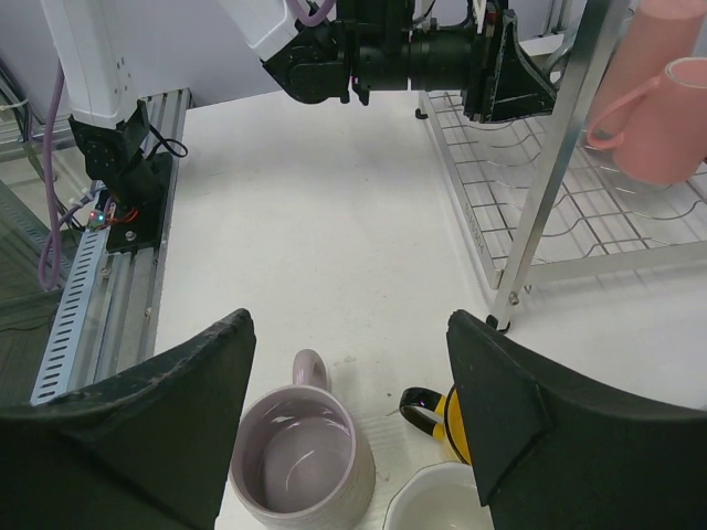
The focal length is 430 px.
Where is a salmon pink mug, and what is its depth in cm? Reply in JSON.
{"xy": [658, 148], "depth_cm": 43.0}
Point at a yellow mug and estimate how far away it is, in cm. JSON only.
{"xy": [447, 430], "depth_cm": 28.8}
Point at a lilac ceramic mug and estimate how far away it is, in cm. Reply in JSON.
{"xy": [303, 468], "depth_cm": 36.0}
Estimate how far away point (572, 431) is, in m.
0.066
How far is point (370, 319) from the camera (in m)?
0.449
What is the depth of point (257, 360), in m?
0.433
